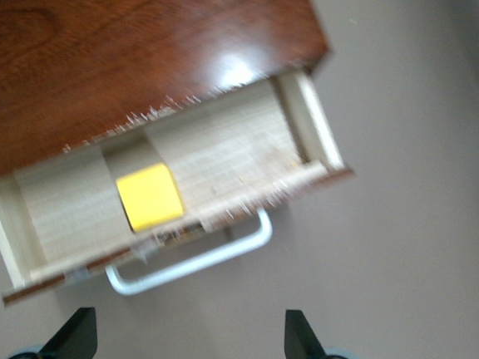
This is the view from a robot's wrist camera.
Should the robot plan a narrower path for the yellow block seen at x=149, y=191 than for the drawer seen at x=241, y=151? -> yes
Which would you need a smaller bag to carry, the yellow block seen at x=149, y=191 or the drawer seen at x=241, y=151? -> the yellow block
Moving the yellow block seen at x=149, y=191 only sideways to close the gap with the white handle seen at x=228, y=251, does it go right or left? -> right
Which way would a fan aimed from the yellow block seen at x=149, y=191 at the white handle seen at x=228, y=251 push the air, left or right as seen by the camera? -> right
